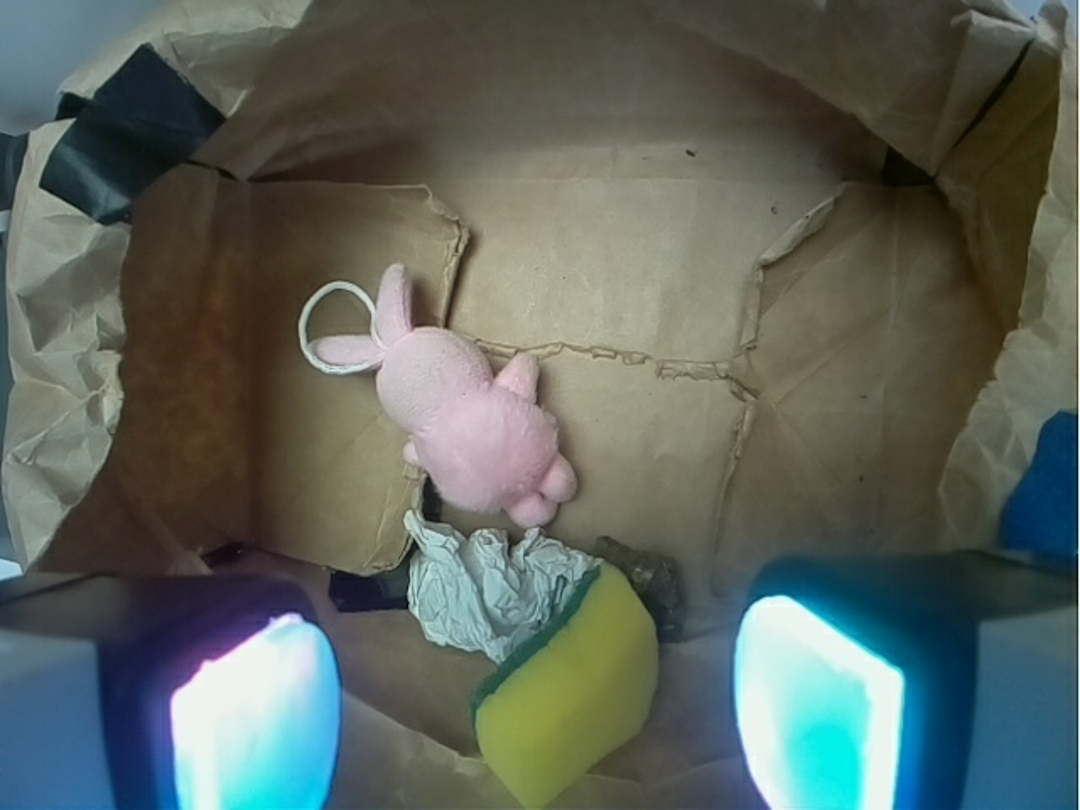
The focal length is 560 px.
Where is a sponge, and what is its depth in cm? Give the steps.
Pixel: (567, 699)
Edges: (497, 773), (648, 614)
Apparent span = sqrt((648 - 497)^2 + (773 - 614)^2) = 219 px
Physical span ≈ 6.0 cm
Depth = focal length * physical span / apparent span = 560 * 6.0 / 219 = 15.3 cm
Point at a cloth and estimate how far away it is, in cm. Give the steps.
Pixel: (481, 594)
Edges: (485, 654), (502, 530)
Apparent span = sqrt((502 - 485)^2 + (654 - 530)^2) = 125 px
Physical span ≈ 4.2 cm
Depth = focal length * physical span / apparent span = 560 * 4.2 / 125 = 18.8 cm
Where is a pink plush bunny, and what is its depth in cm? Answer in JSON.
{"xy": [481, 437], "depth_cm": 17.1}
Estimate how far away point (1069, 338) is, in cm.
8.2
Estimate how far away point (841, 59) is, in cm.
12.0
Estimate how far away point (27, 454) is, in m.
0.12
